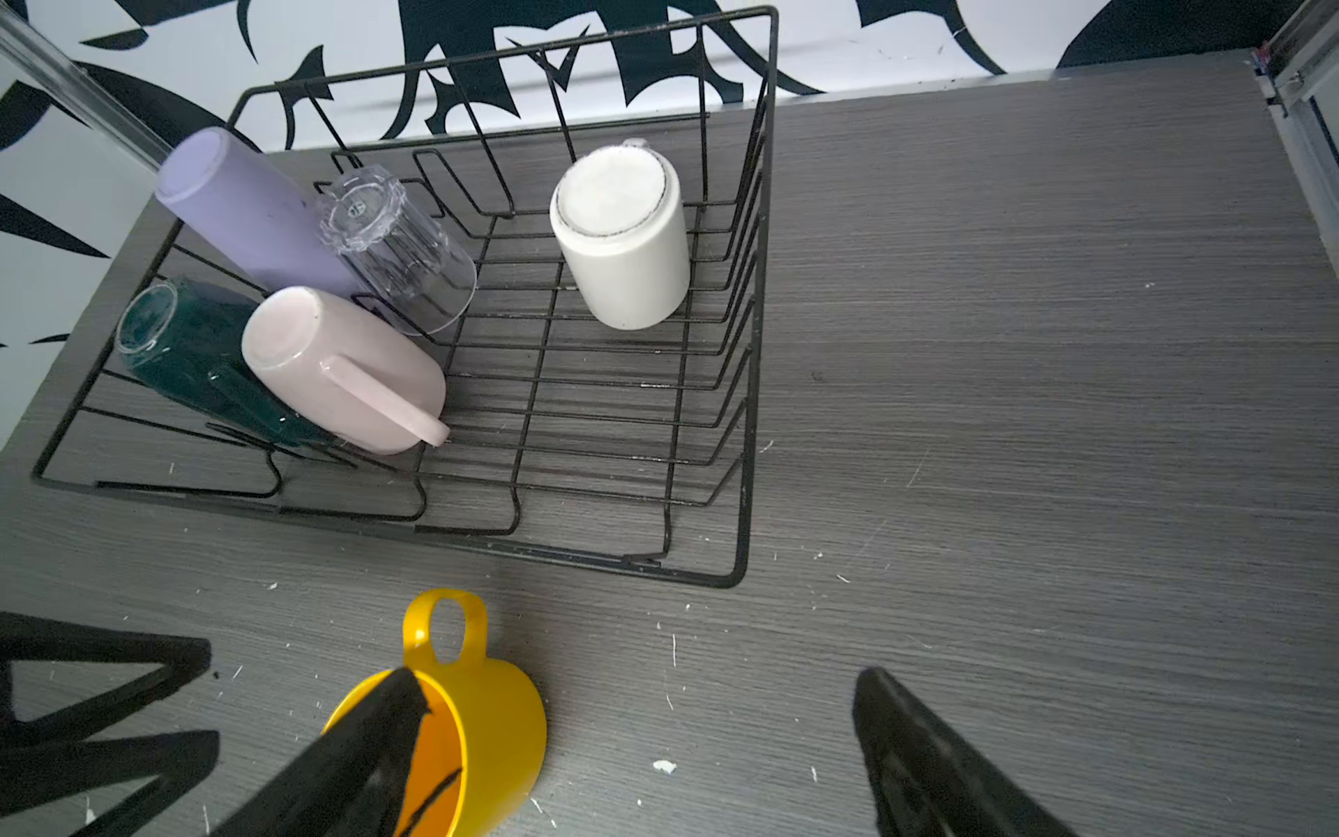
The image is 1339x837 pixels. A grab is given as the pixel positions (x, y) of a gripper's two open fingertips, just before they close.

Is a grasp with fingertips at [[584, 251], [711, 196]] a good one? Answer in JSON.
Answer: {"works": false, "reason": "finger_hits_object"}

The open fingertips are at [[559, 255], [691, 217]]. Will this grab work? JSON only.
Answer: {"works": true}

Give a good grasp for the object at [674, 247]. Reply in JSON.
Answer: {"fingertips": [[561, 257], [689, 207]]}

